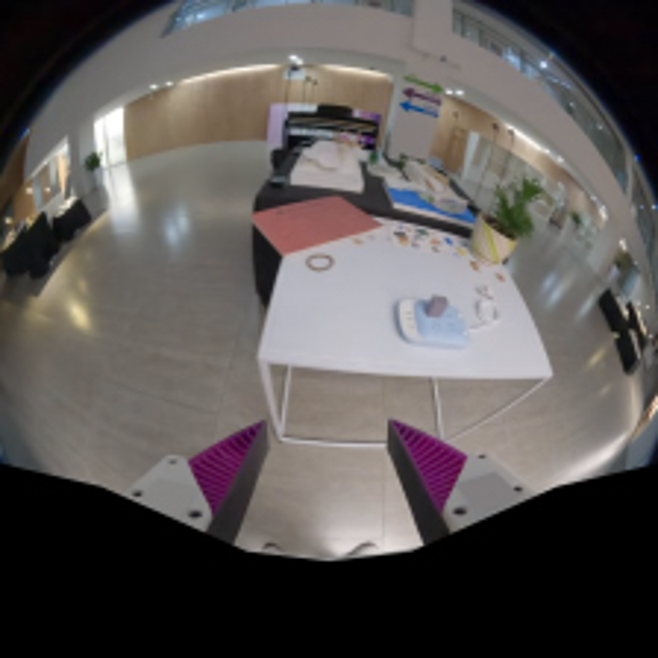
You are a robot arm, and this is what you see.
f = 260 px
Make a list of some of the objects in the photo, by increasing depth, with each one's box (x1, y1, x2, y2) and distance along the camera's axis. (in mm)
1. potted green plant: [470, 176, 546, 264], 681 mm
2. red mat: [253, 197, 382, 256], 737 mm
3. blue tray: [388, 188, 476, 226], 1032 mm

